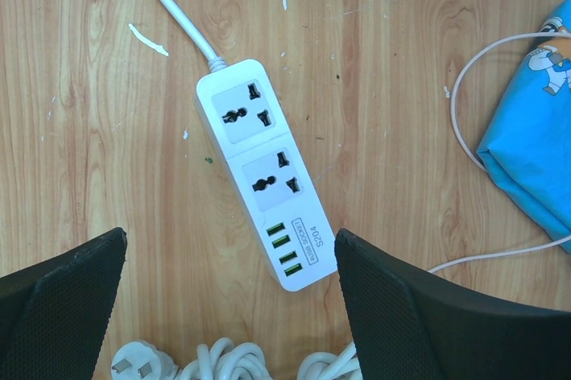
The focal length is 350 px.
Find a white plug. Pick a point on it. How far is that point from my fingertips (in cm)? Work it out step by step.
Where the fingertips would meet: at (229, 236), depth ≈ 14.9 cm
White plug: at (237, 105), depth ≈ 22.8 cm
Forward = object depth − fingertip depth = 22.8 − 14.9 = 7.9 cm
Right of the fingertips ≈ 0.2 cm
Down from the fingertips ≈ -7.6 cm
Total distance = √(forward² + right² + down²) = √(7.9² + 0.2² + (-7.6)²) = 11.0 cm
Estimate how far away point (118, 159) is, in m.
0.247
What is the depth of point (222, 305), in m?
0.263
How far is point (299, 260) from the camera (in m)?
0.240
